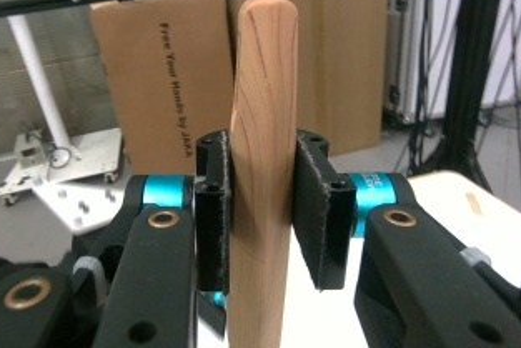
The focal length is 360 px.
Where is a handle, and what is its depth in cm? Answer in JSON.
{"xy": [265, 74], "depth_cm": 9.0}
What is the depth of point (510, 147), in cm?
192.0
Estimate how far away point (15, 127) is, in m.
2.461
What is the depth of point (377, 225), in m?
0.068
